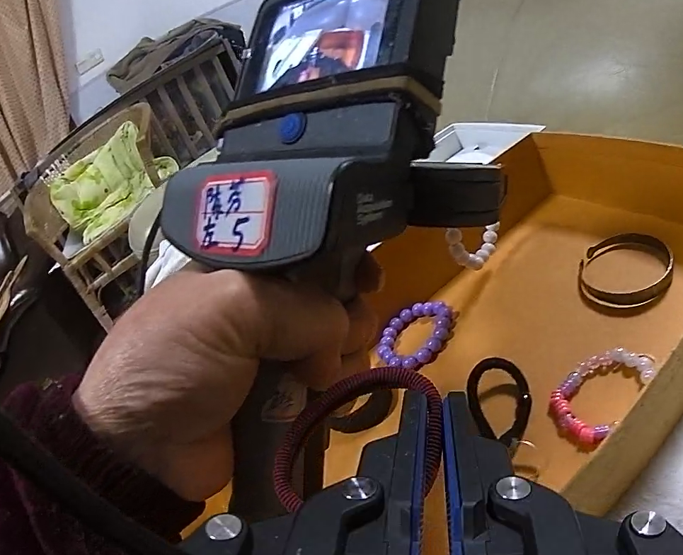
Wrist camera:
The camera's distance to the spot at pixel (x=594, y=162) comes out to 270 millimeters.
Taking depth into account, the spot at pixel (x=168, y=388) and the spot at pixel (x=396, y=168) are 86 millimeters apart.
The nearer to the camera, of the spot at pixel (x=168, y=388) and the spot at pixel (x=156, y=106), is the spot at pixel (x=168, y=388).
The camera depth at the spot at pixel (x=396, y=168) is 118 millimeters.
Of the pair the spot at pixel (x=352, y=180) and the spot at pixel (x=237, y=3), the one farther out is the spot at pixel (x=237, y=3).
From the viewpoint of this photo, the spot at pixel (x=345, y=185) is 103 millimeters away.
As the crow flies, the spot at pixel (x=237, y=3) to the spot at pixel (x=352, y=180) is 2861 millimeters.
